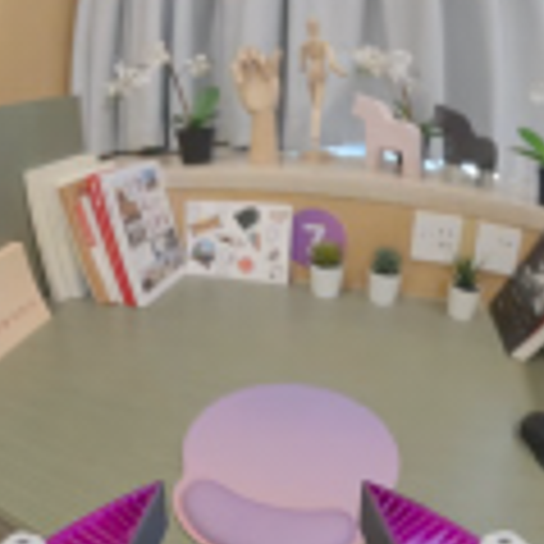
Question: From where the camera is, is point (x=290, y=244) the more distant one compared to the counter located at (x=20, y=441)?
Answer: Yes.

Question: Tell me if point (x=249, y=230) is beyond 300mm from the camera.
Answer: Yes.

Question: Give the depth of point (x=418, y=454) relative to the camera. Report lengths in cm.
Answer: Roughly 38.3cm.

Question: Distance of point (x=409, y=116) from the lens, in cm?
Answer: 85.5cm from the camera.

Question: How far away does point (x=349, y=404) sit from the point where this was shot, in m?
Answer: Somewhere near 0.454m.

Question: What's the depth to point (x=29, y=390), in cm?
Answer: Maybe 46.6cm.

